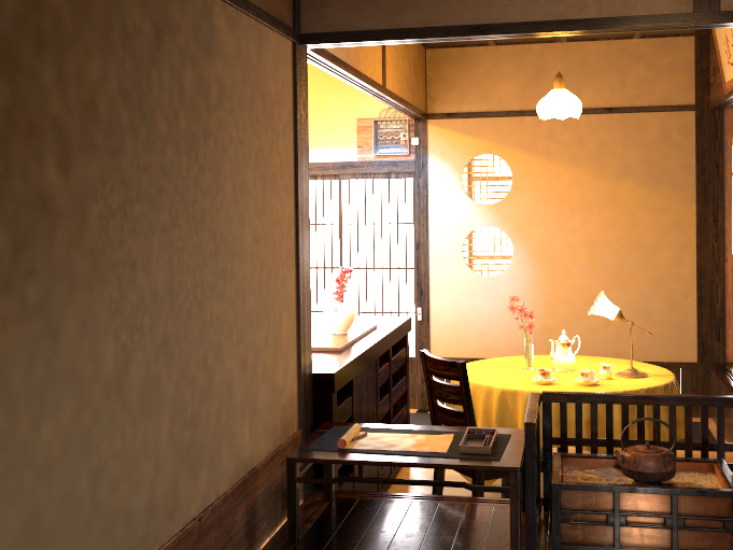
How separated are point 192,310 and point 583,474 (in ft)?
5.40

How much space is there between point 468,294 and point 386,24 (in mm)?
4184

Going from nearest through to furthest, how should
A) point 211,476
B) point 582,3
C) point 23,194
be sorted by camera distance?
point 23,194
point 211,476
point 582,3

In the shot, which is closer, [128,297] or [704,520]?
[128,297]

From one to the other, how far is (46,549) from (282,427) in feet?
5.98

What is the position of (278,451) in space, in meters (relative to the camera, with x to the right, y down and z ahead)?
(-0.35, 0.71, 3.87)

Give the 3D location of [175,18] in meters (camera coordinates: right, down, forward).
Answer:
(-0.58, -0.78, 2.85)

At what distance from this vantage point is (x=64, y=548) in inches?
89.0

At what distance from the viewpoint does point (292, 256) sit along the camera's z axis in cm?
410

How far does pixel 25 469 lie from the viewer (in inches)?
82.3

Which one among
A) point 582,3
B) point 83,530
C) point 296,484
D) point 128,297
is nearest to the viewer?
point 83,530

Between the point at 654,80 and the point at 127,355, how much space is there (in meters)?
6.06

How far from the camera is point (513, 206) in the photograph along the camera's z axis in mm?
7866

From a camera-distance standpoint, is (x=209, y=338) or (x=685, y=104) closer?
(x=209, y=338)

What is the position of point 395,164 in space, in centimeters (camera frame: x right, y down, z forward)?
(25, -94, 804)

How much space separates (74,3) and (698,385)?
21.4 ft

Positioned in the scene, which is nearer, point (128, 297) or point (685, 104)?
point (128, 297)

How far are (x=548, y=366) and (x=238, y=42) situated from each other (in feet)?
11.2

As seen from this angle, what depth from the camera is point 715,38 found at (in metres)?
6.60

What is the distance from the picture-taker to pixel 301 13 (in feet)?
13.6

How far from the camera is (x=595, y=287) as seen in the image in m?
7.78

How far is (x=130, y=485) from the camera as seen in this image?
2597 mm

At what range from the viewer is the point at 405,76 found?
22.7ft
